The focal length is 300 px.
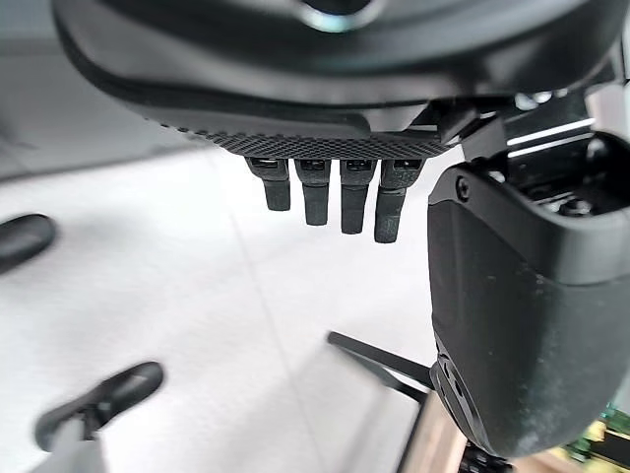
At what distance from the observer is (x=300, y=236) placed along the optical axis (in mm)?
718

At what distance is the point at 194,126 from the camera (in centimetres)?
6.3

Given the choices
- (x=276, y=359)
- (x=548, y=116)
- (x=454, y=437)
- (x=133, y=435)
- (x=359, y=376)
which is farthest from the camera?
(x=359, y=376)

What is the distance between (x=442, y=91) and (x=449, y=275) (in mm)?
46

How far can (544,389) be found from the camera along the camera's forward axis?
0.063m

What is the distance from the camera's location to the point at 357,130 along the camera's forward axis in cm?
6.2

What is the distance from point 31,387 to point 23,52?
47.1cm

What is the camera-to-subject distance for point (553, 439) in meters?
0.072

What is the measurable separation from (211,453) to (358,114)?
726 mm

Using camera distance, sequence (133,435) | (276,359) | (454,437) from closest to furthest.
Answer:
(454,437)
(133,435)
(276,359)

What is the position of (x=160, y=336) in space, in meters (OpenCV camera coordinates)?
(-0.308, 0.164, 0.542)

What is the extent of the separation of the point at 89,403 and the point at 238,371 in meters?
0.244

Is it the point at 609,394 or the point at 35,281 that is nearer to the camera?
the point at 609,394

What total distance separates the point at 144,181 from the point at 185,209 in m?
0.079

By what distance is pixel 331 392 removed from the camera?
771mm

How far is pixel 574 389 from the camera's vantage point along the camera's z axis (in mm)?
62

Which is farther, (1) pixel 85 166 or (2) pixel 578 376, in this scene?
(1) pixel 85 166

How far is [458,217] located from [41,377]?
2.086 ft

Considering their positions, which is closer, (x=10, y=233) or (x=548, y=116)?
(x=548, y=116)

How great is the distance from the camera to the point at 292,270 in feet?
2.314

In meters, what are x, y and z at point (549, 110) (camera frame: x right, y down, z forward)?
(0.039, -0.024, 0.054)

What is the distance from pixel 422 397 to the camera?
1.661 feet

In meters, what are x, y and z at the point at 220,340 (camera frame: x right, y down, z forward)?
(-0.222, 0.190, 0.603)
